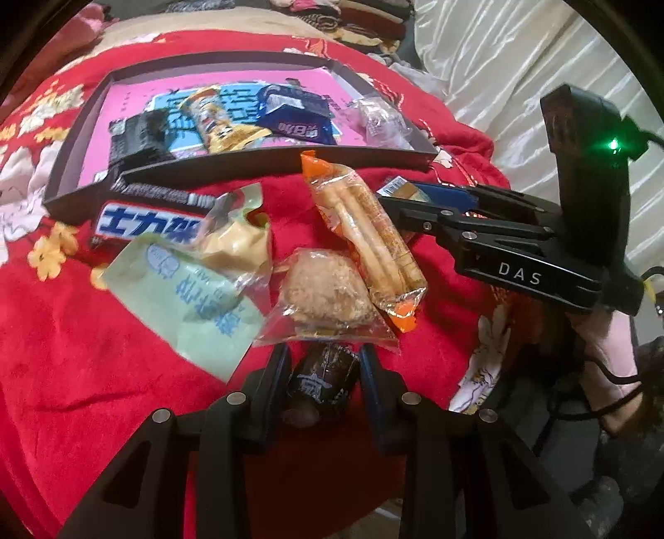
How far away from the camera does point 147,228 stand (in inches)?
3.73

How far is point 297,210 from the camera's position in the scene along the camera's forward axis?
5.97 inches

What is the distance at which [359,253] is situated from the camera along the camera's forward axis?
0.382 feet

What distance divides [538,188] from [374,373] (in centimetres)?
152.2

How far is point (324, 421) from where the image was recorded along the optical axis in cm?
10.7

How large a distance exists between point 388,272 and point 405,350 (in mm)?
53

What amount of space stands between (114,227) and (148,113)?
94mm

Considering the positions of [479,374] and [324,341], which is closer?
[324,341]

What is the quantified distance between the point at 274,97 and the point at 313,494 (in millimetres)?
258

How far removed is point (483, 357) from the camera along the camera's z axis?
0.169 meters

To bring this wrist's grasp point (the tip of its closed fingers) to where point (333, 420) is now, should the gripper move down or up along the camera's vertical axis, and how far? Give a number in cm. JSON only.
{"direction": "down", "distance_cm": 2.4}

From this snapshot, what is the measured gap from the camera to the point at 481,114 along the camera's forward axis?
3.250 ft

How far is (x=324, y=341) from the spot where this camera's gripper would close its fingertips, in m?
0.026

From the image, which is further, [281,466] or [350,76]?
[350,76]

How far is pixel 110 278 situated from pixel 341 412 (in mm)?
118

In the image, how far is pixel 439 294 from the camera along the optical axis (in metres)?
0.163

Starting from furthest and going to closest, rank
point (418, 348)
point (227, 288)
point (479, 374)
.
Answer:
1. point (479, 374)
2. point (418, 348)
3. point (227, 288)

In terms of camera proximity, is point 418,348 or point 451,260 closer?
point 418,348

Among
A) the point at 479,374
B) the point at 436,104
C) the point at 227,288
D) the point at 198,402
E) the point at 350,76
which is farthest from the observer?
the point at 436,104

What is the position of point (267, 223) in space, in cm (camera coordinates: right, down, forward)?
(-2.9, -3.0, 12.2)

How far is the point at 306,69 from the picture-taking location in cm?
25.3

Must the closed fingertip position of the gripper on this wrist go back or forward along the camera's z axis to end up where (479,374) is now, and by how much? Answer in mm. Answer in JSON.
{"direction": "forward", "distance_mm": 38}

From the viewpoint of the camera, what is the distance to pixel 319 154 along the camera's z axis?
0.145m

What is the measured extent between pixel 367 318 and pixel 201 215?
0.092 m

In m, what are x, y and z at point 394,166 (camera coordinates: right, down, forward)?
(0.054, -0.094, 0.185)

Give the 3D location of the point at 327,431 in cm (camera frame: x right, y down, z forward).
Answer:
(0.0, 6.9, 10.6)

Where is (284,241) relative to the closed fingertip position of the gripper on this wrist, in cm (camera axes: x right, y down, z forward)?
(-2.4, -5.9, 1.3)
